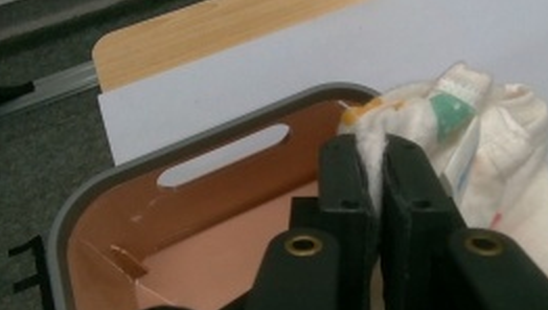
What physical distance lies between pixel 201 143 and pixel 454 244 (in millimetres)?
199

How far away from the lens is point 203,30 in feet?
1.492

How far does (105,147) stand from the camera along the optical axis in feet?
3.664

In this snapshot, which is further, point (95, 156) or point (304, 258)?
point (95, 156)

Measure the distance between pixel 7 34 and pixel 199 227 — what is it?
1.255 metres

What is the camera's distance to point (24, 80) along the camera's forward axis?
126.5cm

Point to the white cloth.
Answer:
[492, 135]

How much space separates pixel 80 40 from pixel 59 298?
4.100ft

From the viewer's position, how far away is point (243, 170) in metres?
0.291

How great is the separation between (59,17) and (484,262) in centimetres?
146.9

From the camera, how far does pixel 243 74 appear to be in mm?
391

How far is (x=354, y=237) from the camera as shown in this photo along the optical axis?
0.262 ft

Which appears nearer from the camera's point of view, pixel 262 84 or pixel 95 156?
pixel 262 84

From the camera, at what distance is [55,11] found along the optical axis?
1339 millimetres

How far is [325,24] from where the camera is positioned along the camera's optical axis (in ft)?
1.357

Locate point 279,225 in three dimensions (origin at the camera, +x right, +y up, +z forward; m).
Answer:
(0.004, -0.048, 0.314)

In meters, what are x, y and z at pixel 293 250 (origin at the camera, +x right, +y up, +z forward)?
(0.003, -0.015, 0.073)

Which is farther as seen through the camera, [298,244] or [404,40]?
[404,40]
